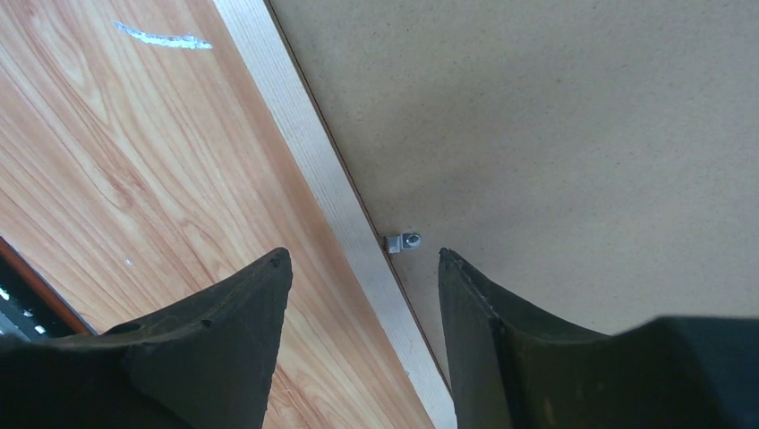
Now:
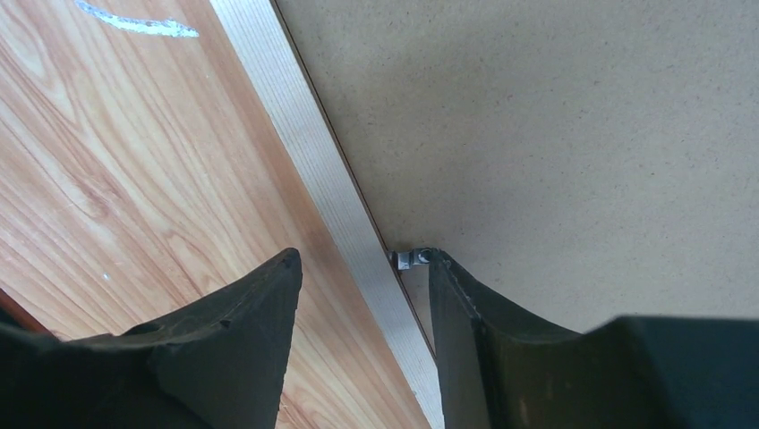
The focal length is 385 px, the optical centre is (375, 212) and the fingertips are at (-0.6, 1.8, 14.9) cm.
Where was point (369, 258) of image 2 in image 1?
[361, 242]
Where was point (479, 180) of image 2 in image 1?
[459, 169]
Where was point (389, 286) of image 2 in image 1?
[381, 269]
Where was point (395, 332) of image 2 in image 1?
[387, 313]
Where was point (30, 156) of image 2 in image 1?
[69, 153]
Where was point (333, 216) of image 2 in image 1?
[328, 203]
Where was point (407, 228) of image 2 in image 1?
[395, 214]
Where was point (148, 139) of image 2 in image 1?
[168, 138]
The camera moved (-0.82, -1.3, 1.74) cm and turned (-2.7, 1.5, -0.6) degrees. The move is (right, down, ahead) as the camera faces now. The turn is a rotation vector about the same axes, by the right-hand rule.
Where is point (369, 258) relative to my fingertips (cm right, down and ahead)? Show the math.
Match in image 1: (361, 242)
Lens distortion: small
With the camera's turn undone = (361, 242) rotated by (2.7, -1.5, 0.6) degrees = (351, 224)
Shift in y = 224 − 258 = -34 px
Pixels from centre = 224 − 212 = 12 px
Depth = (focal length × move down − pixels from centre × move ahead) ÷ shift = (385 × (-1.3) − 12 × 1.74) ÷ (-34) = (-500.5 − 20.88) ÷ (-34) = -521.38 ÷ (-34) = 15.3 cm
Right of the camera = (x − centre x) × depth ÷ focal length = (369 − 375) × 15.3 ÷ 385 = -0.2 cm
Down from the camera = (y − centre y) × depth ÷ focal length = (258 − 212) × 15.3 ÷ 385 = 1.8 cm
Offset = (right, down, depth) − fingertips = (-0.2, 1.8, 15.3) − (-0.6, 1.8, 14.9) = (0.4, 0.0, 0.4) cm
If I closed now, would that point be between the fingertips? yes
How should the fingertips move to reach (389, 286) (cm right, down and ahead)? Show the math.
Match in image 1: (381, 269)
Lens distortion: small
With the camera's turn undone = (381, 269) rotated by (2.7, -1.5, 0.6) degrees = (370, 251)
Shift in y = 251 − 286 = -35 px
Pixels from centre = 251 − 212 = 39 px
Depth = (focal length × move down − pixels from centre × move ahead) ÷ shift = (385 × (-1.3) − 39 × 1.74) ÷ (-35) = (-500.5 − 67.86) ÷ (-35) = -568.36 ÷ (-35) = 16.2 cm
Right of the camera = (x − centre x) × depth ÷ focal length = (389 − 375) × 16.2 ÷ 385 = 0.6 cm
Down from the camera = (y − centre y) × depth ÷ focal length = (286 − 212) × 16.2 ÷ 385 = 3.1 cm
Offset = (right, down, depth) − fingertips = (0.6, 3.1, 16.2) − (-0.6, 1.8, 14.9) = (1.2, 1.3, 1.3) cm
If I closed now, would that point be between the fingertips? no
